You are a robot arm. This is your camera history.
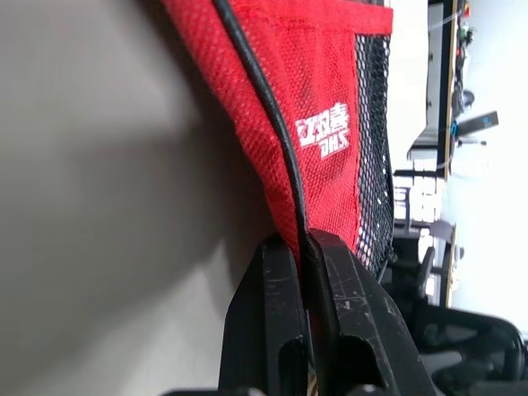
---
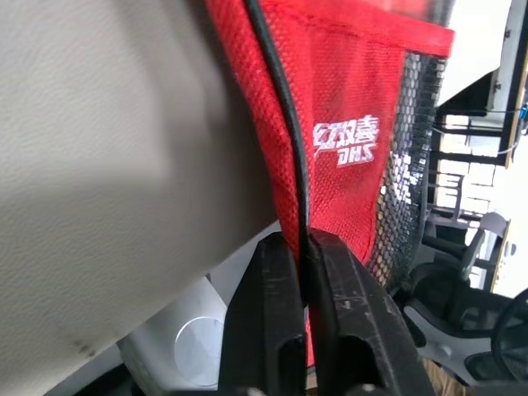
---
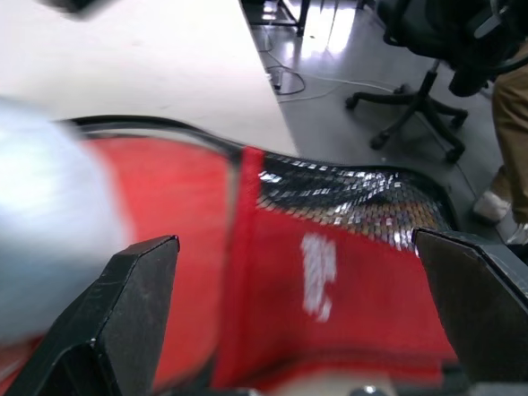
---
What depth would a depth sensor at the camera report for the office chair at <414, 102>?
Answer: 126.9cm
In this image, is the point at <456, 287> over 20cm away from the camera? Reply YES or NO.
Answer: NO
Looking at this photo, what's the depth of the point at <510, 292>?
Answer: 6.6cm
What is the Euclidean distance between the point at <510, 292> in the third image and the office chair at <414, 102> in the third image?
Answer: 135.1cm
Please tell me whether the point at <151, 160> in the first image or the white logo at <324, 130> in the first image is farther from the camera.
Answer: the white logo at <324, 130> in the first image
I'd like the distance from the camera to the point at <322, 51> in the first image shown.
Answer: 12.7cm
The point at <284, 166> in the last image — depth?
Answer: 20.4cm
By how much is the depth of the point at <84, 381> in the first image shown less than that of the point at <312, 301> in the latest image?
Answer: 7.5cm
